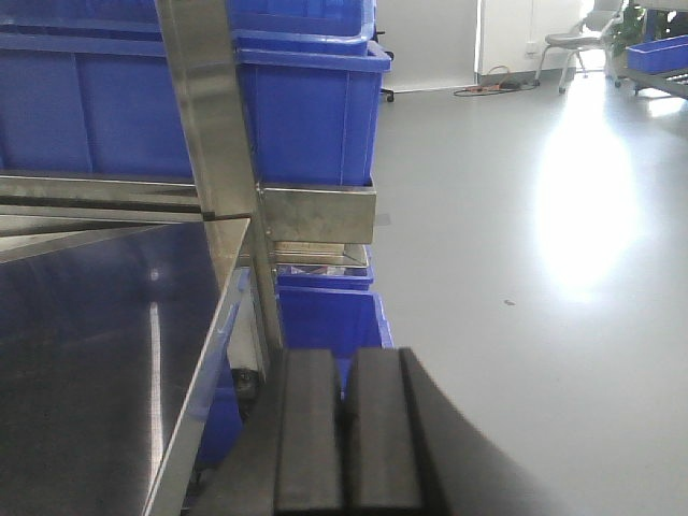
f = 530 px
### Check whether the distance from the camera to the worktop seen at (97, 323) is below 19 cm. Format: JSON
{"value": false}

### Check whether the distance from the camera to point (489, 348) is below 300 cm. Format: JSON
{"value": true}

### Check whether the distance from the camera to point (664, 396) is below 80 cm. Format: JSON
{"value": false}

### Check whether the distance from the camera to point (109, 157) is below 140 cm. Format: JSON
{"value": true}

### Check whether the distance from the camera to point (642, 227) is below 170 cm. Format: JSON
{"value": false}

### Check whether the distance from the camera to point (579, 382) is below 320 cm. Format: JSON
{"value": true}

